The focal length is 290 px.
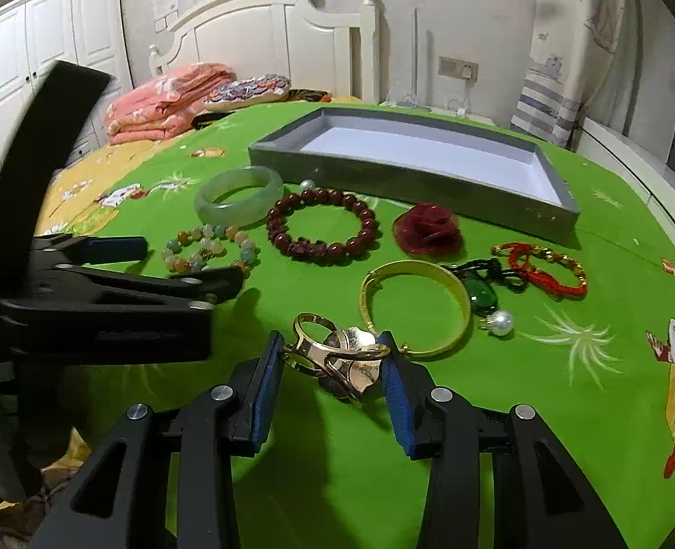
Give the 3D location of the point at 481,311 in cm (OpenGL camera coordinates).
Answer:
(8.0, -2.1, -14.4)

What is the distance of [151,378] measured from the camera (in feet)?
0.40

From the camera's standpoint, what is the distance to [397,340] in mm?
137

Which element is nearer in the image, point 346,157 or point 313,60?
point 346,157

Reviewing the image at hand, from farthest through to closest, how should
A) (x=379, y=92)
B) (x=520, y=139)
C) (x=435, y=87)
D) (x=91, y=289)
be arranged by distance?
1. (x=379, y=92)
2. (x=435, y=87)
3. (x=520, y=139)
4. (x=91, y=289)

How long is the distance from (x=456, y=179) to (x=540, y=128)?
2.861 feet

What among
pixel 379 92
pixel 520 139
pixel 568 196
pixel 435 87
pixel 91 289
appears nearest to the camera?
pixel 91 289

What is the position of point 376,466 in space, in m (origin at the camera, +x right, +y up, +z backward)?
(0.017, -0.077, -0.096)

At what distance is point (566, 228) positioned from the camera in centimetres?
17.1

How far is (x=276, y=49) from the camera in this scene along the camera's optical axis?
1.08m

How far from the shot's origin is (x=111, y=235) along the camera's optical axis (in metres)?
0.22

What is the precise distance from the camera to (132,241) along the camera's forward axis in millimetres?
177

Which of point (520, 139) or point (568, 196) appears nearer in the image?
point (568, 196)

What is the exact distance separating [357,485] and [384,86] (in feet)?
4.59

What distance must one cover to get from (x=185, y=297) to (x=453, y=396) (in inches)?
4.18

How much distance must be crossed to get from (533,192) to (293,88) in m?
1.37

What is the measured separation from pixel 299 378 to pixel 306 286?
0.06 meters

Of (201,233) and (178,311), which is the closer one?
(178,311)

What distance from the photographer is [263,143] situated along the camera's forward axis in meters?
0.26

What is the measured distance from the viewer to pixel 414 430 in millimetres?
67

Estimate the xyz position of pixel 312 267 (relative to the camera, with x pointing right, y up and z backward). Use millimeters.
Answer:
(-15, 5, -176)

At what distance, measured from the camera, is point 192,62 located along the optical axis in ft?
4.06

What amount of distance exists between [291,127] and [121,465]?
1.084 feet
